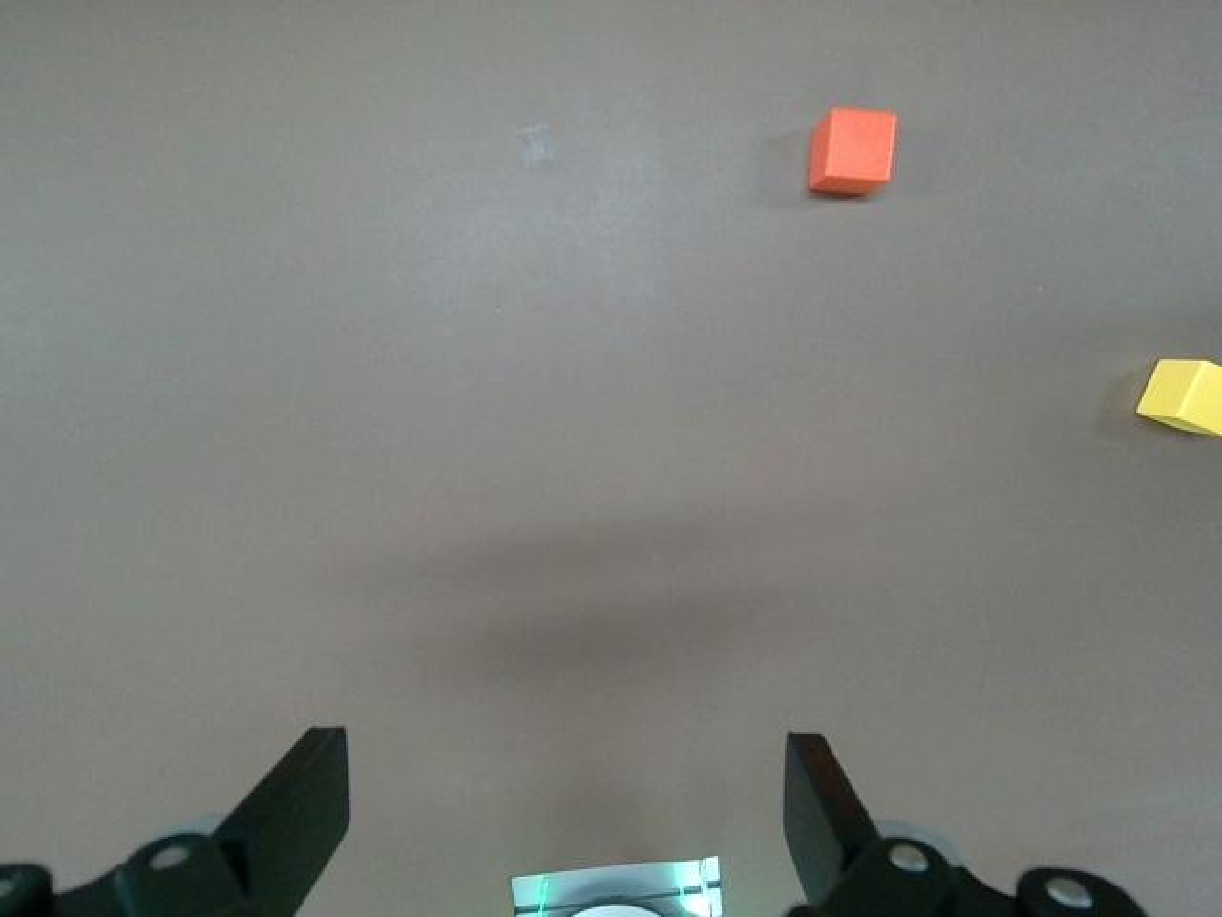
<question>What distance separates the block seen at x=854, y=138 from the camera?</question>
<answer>Around 55 centimetres.</answer>
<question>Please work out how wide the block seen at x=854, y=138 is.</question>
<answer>6 centimetres or so.</answer>
